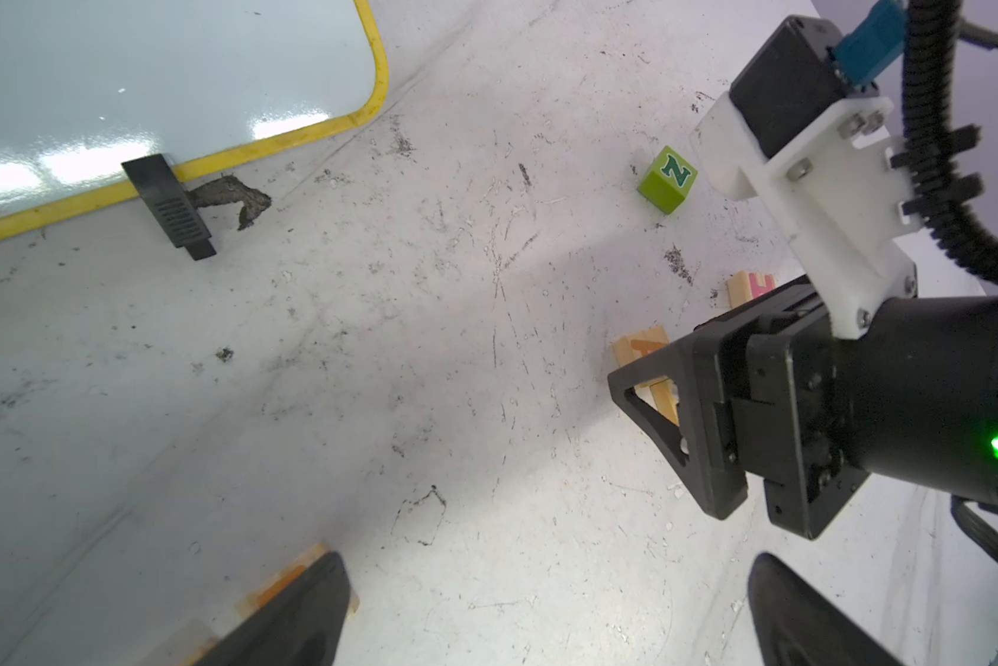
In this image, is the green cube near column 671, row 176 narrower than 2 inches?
yes
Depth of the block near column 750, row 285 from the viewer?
Close to 11 inches.
